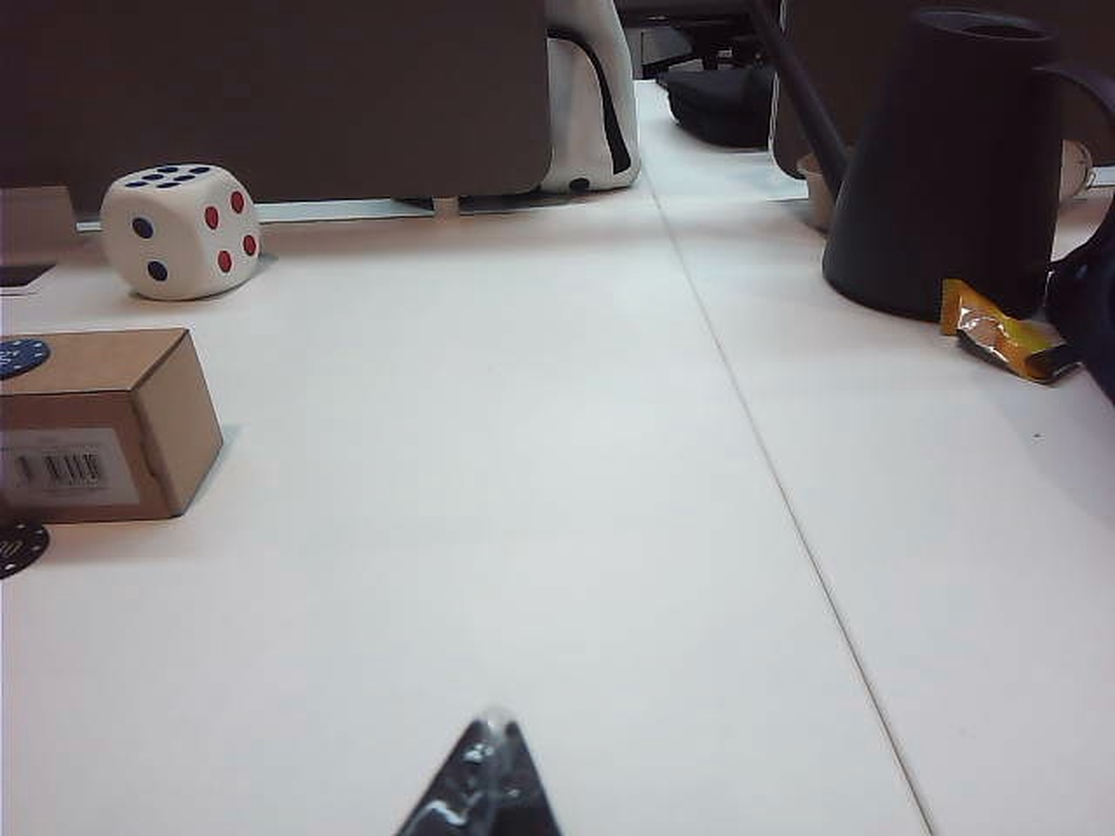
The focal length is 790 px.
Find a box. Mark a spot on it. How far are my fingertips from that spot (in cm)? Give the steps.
Where the fingertips would meet: at (493, 723), depth ≈ 9.6 cm
Box: at (110, 434), depth ≈ 34.2 cm
Forward = object depth - fingertip depth = 34.2 - 9.6 = 24.6 cm
Right of the fingertips ≈ -18.7 cm
Down from the fingertips ≈ -2.9 cm
Straight-line distance = √(forward² + right² + down²) = √(24.6² + (-18.7)² + (-2.9)²) = 31.0 cm
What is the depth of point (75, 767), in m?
0.254
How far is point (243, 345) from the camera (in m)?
0.522
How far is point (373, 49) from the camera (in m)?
0.670
